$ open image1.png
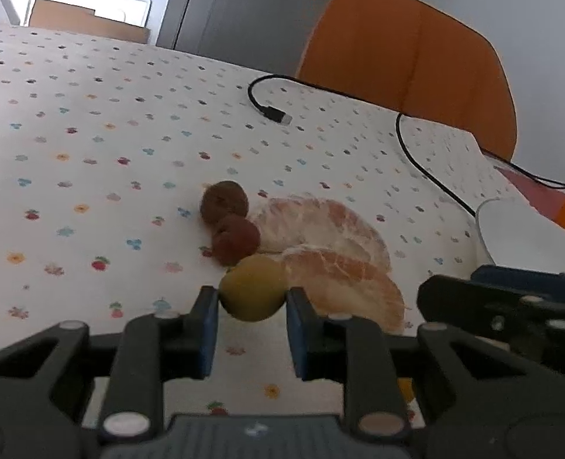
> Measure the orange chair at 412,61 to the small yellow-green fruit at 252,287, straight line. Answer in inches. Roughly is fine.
27
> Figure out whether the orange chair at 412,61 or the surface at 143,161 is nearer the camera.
surface at 143,161
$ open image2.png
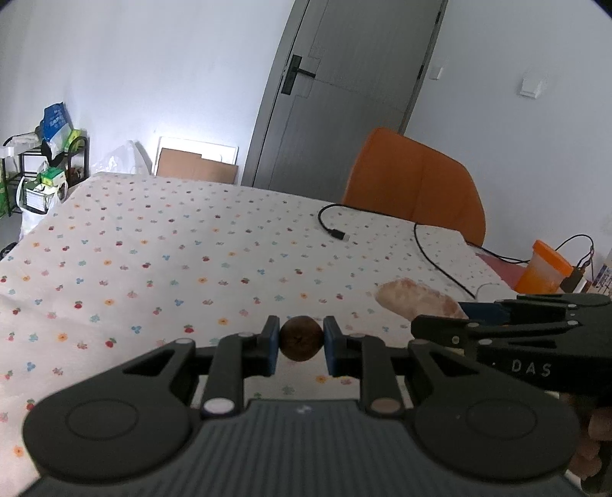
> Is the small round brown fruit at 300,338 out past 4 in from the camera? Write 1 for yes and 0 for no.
1
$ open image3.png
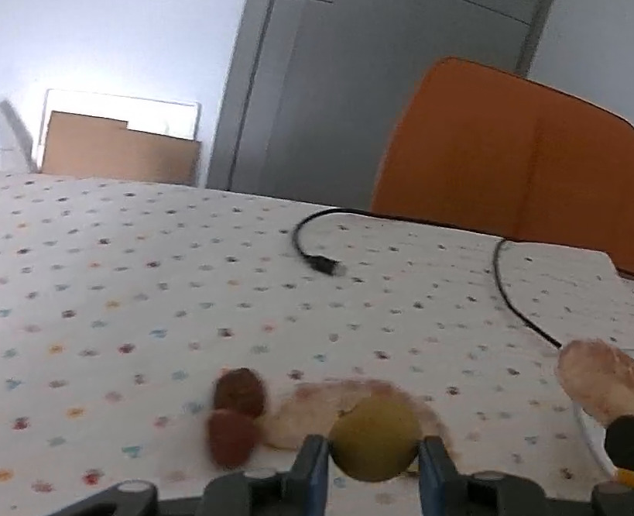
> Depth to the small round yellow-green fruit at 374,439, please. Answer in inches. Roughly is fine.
6
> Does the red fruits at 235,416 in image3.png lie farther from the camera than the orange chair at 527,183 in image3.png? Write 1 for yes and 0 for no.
0
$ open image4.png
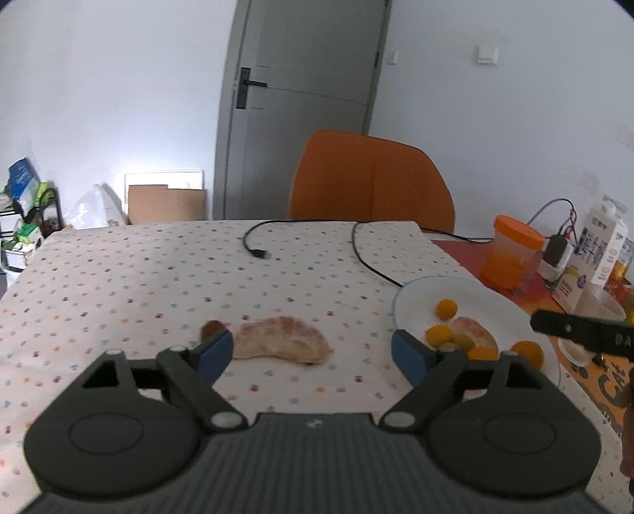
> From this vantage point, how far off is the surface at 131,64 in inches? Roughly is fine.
41
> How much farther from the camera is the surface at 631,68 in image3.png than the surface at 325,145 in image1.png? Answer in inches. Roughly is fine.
34
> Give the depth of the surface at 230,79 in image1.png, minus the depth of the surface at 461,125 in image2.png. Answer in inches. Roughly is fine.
-29
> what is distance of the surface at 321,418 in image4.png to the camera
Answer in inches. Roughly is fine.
2
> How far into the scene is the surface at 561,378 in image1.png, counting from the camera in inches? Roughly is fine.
3
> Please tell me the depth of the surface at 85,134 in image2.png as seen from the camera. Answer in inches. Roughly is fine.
47
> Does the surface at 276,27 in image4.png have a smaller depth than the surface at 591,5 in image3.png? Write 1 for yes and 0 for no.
1
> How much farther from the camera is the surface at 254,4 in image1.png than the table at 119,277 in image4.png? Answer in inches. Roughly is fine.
46
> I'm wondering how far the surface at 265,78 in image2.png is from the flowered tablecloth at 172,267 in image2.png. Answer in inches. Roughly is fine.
57
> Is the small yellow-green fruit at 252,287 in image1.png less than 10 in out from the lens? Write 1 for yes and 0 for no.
1
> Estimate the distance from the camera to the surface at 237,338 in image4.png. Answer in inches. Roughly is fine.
10
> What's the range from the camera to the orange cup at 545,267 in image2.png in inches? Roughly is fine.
15
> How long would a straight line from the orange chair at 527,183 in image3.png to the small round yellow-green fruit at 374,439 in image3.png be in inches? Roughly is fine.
27
